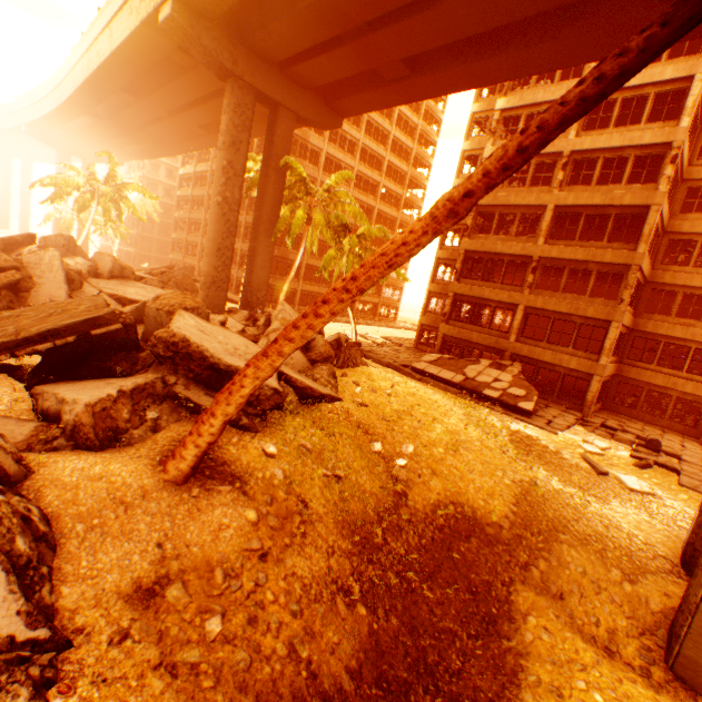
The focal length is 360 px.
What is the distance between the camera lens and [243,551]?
5.49 m

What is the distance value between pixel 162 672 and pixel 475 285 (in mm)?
24402

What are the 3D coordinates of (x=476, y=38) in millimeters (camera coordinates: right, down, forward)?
(5808, -14439, 16448)

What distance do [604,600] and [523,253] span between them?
18.6 metres

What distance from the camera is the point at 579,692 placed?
662cm

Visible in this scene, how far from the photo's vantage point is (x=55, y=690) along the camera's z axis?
127 inches

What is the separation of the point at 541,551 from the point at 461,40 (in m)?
21.4

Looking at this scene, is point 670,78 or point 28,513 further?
point 670,78

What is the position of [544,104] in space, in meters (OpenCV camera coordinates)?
(11.73, -14.96, 21.58)

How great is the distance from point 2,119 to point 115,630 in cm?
7372

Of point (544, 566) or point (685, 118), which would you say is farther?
point (685, 118)

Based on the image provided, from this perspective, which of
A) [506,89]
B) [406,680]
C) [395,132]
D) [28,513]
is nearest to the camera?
[28,513]

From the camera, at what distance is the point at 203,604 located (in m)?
4.64

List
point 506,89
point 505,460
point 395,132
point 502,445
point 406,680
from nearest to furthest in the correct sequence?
point 406,680 → point 505,460 → point 502,445 → point 506,89 → point 395,132

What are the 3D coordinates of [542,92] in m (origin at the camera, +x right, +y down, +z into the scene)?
(11.54, -15.55, 21.47)

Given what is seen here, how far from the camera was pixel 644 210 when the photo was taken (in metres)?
18.4

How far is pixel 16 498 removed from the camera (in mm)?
4323

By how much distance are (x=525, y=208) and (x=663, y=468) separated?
623 inches

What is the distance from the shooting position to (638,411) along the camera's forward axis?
22.4 metres

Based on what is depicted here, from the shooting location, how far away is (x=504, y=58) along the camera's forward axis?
16.0 meters

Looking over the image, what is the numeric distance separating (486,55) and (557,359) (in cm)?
1586

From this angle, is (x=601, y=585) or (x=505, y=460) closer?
(x=601, y=585)

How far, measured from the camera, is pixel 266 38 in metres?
18.1
